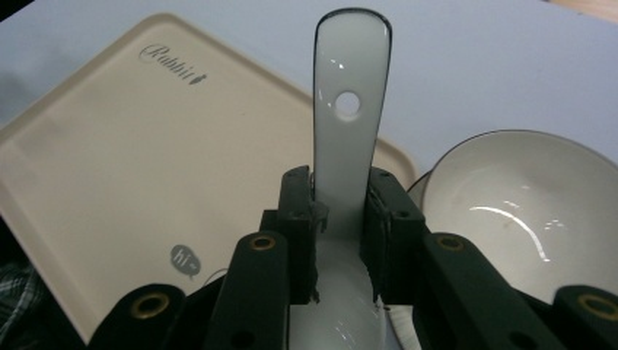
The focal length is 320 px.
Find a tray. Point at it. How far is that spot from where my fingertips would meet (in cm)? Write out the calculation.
Where the fingertips would meet: at (333, 193), depth ≈ 11.2 cm
Tray: at (149, 153), depth ≈ 30.9 cm
Forward = object depth − fingertip depth = 30.9 − 11.2 = 19.7 cm
Right of the fingertips ≈ -16.4 cm
Down from the fingertips ≈ -2.7 cm
Distance = √(forward² + right² + down²) = √(19.7² + (-16.4)² + (-2.7)²) = 25.8 cm
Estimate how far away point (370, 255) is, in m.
0.087
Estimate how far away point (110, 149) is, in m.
0.318
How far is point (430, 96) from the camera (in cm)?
29.7
